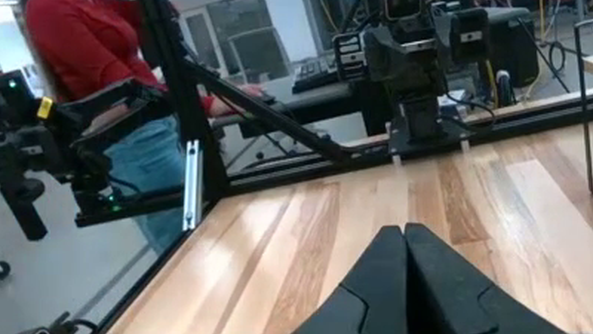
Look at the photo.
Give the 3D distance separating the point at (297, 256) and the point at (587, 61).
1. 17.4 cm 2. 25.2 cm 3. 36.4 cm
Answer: 3
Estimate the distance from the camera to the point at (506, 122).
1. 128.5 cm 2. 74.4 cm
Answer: 2
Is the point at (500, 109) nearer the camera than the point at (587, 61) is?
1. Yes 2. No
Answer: 2
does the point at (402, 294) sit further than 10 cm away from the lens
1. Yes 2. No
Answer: 2
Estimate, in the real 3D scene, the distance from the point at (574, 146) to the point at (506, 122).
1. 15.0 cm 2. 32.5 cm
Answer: 1
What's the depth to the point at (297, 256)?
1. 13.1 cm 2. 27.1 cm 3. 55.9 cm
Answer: 3
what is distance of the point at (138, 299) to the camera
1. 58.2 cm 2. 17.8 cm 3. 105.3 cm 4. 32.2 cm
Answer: 1
